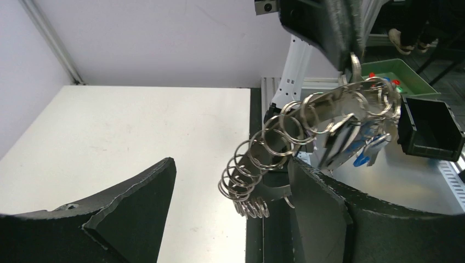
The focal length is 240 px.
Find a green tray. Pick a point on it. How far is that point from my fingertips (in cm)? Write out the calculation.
Where the fingertips would meet: at (232, 163), depth: about 14.9 cm
Green tray: at (391, 68), depth: about 85.8 cm
Forward = object depth - fingertip depth = 85.8 - 14.9 = 70.9 cm
Right of the fingertips: about 57.1 cm
Down from the fingertips: about -25.6 cm
Straight-line distance = sqrt(forward^2 + right^2 + down^2) = sqrt(70.9^2 + 57.1^2 + (-25.6)^2) = 94.6 cm
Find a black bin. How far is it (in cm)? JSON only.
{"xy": [431, 136], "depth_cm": 67.5}
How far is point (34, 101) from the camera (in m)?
0.746
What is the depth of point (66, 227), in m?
0.053
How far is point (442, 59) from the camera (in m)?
1.588
